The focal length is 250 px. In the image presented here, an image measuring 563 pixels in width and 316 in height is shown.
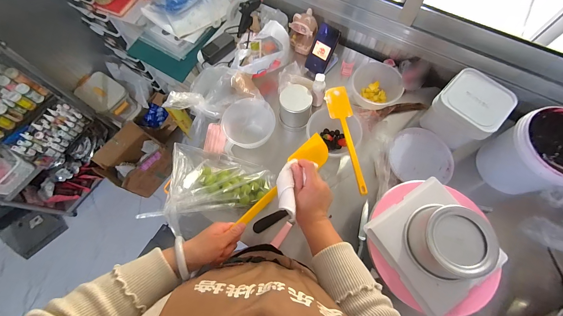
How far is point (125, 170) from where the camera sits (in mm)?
1343

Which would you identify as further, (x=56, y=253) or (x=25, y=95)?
(x=56, y=253)

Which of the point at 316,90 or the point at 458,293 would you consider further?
the point at 316,90

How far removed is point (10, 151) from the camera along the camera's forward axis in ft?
3.46

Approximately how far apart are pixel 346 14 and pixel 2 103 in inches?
56.13

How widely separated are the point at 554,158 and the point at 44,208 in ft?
6.65

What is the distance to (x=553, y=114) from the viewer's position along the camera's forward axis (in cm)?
63.3

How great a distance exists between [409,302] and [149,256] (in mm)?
530

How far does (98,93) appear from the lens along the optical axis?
1.34m

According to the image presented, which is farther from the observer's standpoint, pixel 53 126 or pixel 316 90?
pixel 53 126

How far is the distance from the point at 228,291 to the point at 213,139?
0.51 m

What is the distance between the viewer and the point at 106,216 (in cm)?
146.1

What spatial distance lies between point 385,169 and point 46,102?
1452mm

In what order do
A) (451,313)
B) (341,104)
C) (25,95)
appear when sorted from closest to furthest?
(451,313) < (341,104) < (25,95)

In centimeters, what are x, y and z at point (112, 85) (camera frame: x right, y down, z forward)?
(-92.0, -39.5, 135.8)

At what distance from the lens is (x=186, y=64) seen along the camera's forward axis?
0.95 m

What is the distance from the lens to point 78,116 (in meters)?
1.16

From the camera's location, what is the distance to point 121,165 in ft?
4.40

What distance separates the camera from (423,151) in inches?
30.04

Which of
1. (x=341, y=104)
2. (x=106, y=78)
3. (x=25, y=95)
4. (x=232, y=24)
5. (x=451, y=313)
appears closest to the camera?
(x=451, y=313)

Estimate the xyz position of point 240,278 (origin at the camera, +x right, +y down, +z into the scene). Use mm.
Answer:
(-62, 182, 374)

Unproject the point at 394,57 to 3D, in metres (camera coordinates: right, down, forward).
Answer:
(0.399, -0.356, 0.877)

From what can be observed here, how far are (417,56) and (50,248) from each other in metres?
2.02
